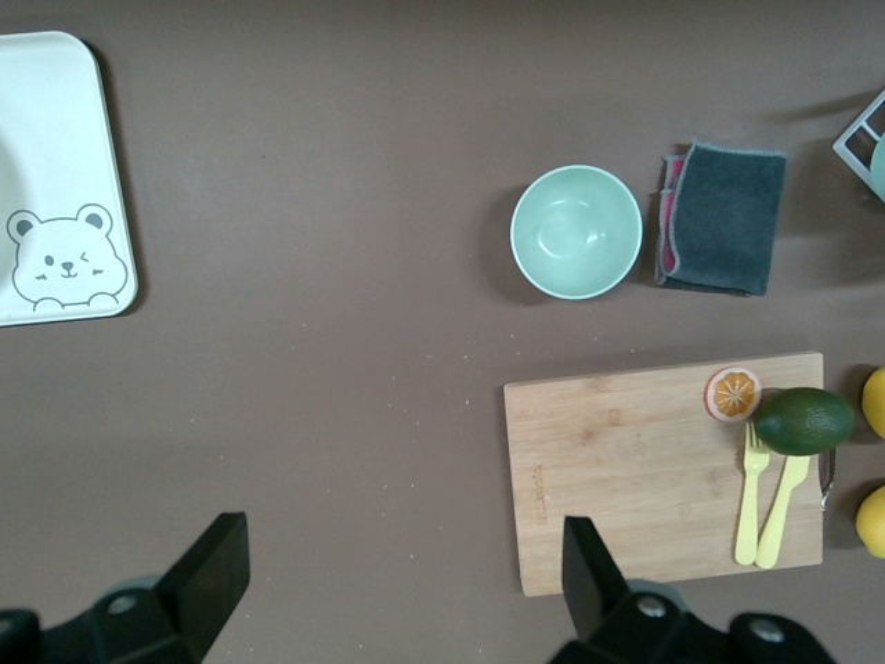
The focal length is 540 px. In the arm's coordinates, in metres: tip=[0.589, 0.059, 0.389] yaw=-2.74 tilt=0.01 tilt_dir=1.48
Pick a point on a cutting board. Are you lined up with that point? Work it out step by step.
Cutting board: pixel (625, 450)
Where the gripper would land: (433, 345)
Error right in the picture: about 0.199 m
Error up in the picture: about -0.113 m
Picture right, in the arm's axes = (cos(yaw), sin(yaw)) = (cos(-2.74), sin(-2.74)) = (-0.920, -0.391)
Picture up, in the arm's axes = (-sin(yaw), cos(yaw)) = (0.391, -0.920)
Move = error right * picture right + error up * picture up = 0.199 * (-0.920, -0.391) + (-0.113) * (0.391, -0.920) = (-0.227, 0.026) m
New position = tip + move = (0.589, 0.059) + (-0.227, 0.026) = (0.362, 0.085) m
Length of the move = sqrt((-0.227)^2 + 0.026^2) = 0.228 m
Lined up (within 0.02 m)? 0.228 >= 0.02, so no
